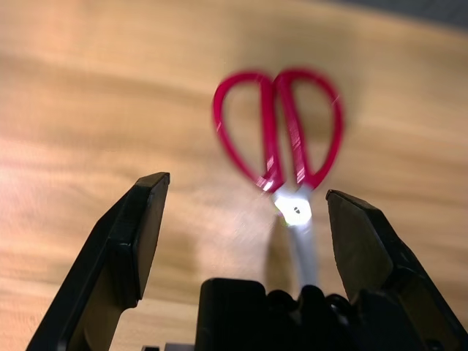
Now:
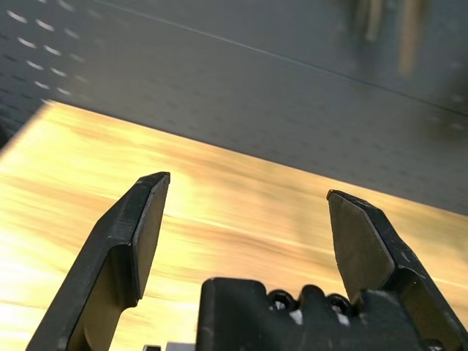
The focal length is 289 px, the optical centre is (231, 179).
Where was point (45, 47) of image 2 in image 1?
out of view
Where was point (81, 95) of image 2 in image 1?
out of view
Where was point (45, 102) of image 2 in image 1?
out of view
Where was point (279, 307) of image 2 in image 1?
on the gripper
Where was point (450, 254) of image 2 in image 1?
[426, 86]
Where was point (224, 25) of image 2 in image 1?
out of view
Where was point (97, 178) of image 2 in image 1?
out of view
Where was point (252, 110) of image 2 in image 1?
out of view
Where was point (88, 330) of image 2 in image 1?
on the gripper
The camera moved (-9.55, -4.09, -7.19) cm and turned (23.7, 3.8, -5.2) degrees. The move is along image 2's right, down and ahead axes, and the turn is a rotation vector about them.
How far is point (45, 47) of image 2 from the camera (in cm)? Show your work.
Match in image 1: out of view, so can't triangulate
Estimated depth: about 25.8 cm
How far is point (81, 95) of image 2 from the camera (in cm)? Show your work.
Match in image 1: out of view, so can't triangulate
Estimated depth: about 29.5 cm
